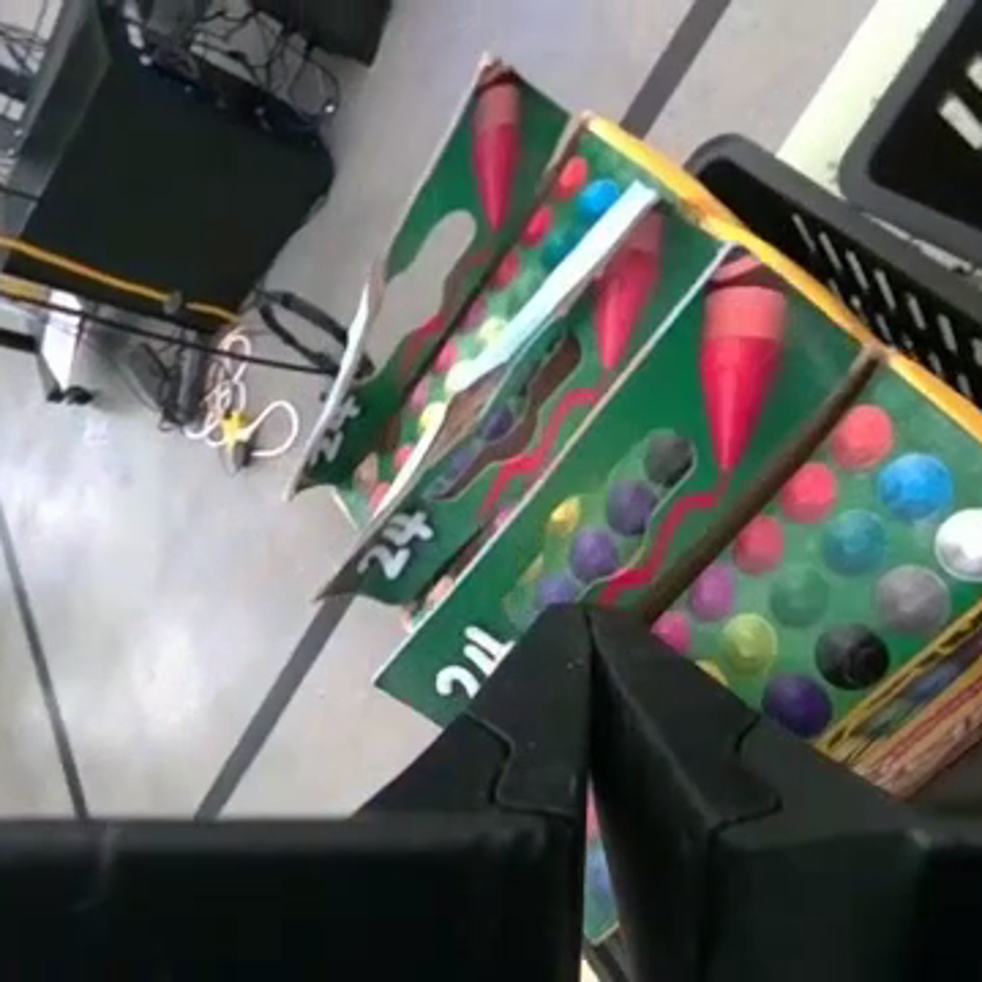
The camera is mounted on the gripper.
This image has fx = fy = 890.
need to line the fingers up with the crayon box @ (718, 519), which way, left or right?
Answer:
Right
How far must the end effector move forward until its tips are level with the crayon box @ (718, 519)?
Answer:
Roughly 12 millimeters
